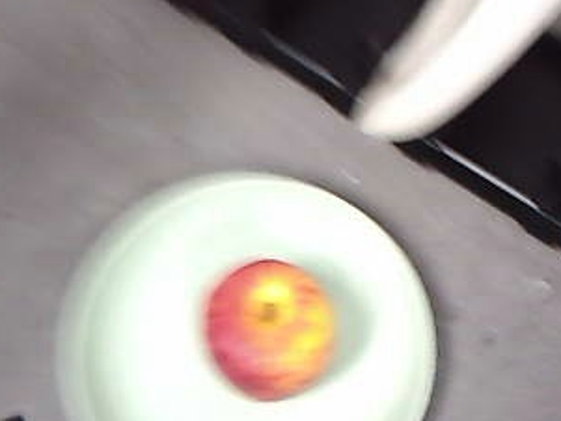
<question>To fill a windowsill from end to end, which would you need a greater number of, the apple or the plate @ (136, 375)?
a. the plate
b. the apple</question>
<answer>b</answer>
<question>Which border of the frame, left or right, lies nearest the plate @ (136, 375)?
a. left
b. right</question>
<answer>a</answer>
